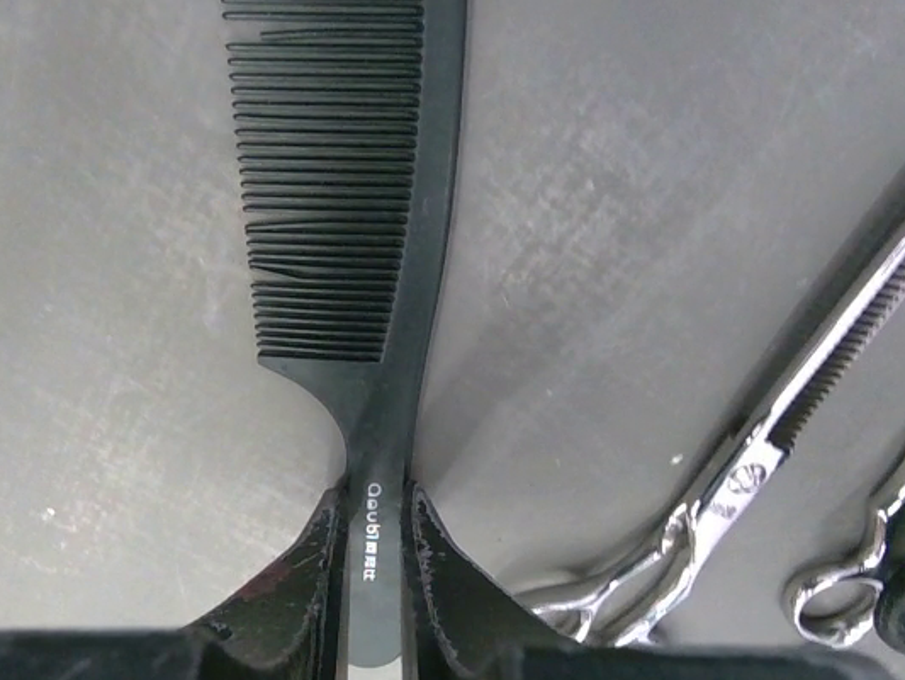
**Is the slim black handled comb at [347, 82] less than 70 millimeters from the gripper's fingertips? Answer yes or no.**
no

